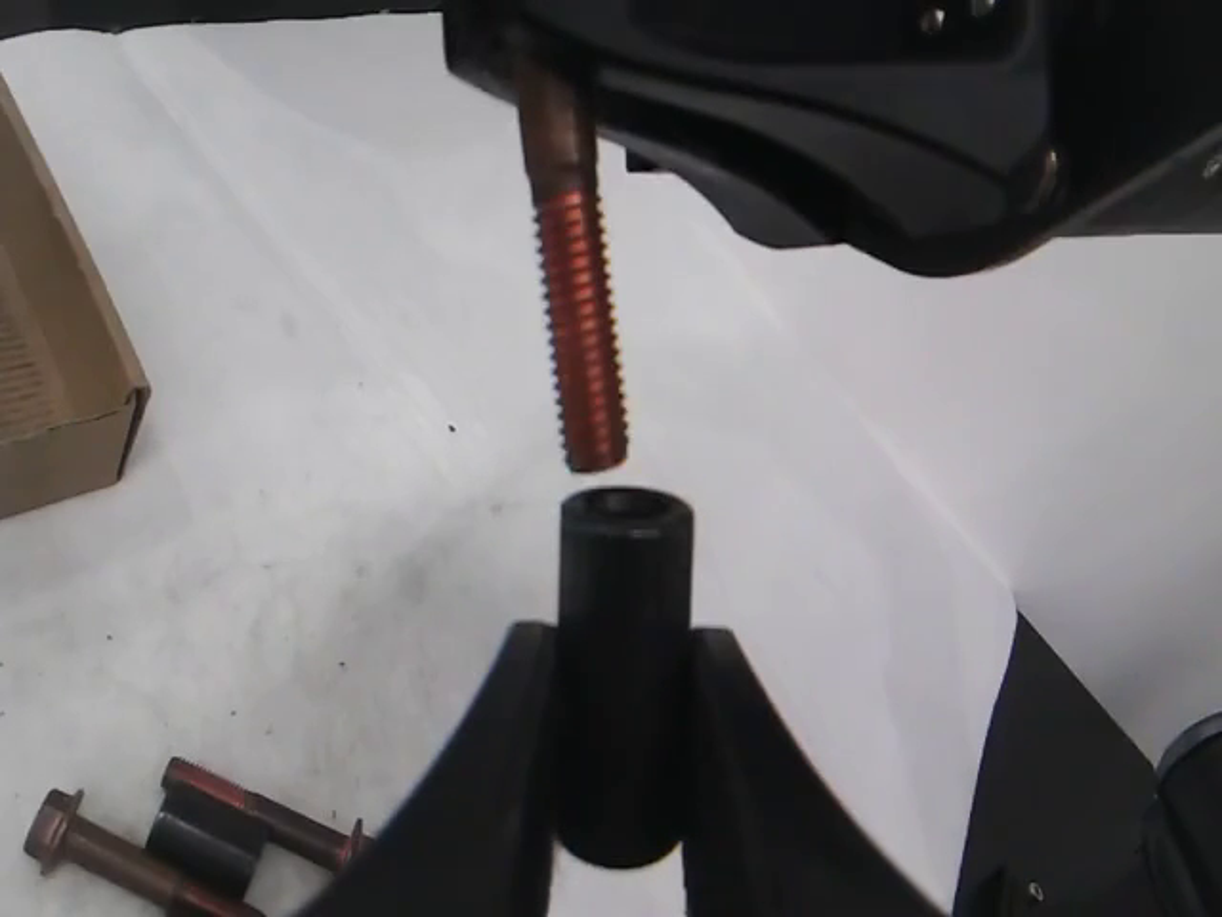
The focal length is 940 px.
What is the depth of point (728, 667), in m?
0.105
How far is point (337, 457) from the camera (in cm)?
35.4
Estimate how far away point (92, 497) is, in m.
0.295
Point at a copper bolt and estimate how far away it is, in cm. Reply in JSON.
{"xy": [558, 125], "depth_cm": 9.6}
